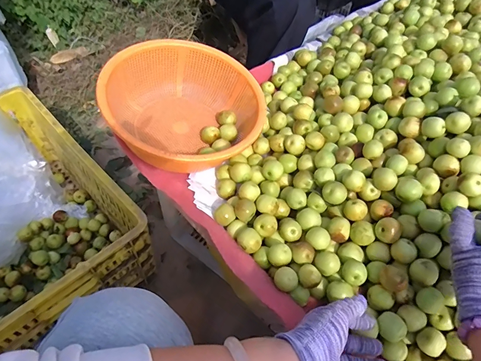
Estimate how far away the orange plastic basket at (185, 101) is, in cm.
59.4
